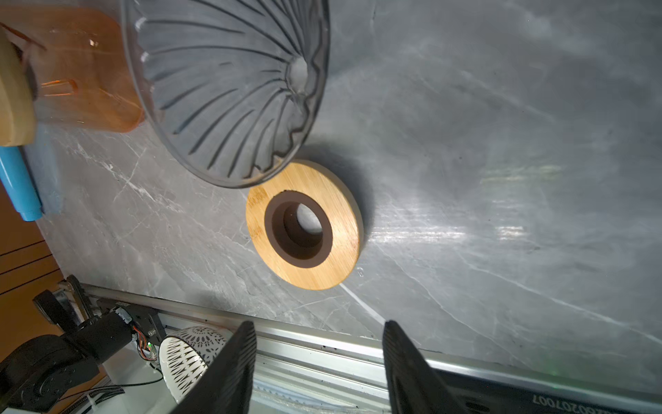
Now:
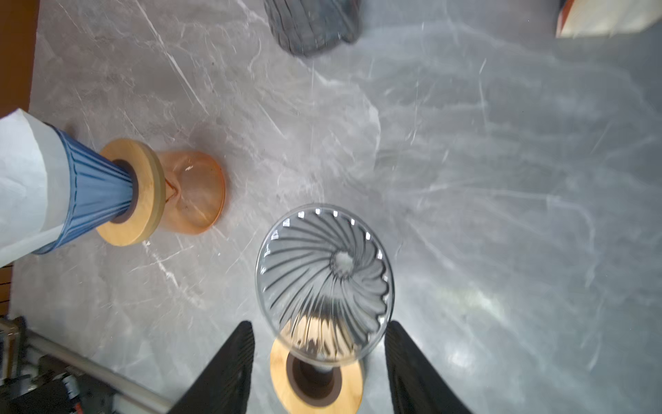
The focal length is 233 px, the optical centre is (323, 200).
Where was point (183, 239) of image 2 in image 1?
[135, 145]
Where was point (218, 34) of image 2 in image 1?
out of view
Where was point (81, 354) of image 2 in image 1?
[120, 289]
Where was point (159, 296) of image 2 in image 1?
[145, 216]
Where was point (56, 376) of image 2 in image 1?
[110, 310]
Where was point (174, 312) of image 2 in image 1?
[163, 226]
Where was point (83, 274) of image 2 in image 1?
[85, 222]
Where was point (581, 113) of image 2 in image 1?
out of view
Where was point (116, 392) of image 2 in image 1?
[158, 311]
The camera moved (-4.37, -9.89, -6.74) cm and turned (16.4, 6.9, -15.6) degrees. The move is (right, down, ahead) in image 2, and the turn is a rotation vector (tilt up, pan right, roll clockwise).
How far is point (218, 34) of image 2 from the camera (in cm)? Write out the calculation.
In image 1: out of view, so can't triangulate
Depth ≈ 32.7 cm
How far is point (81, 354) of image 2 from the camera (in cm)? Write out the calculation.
In image 1: (120, 289)
Lens distortion: small, but non-square pixels can throw off triangulation
Depth ≈ 39.8 cm
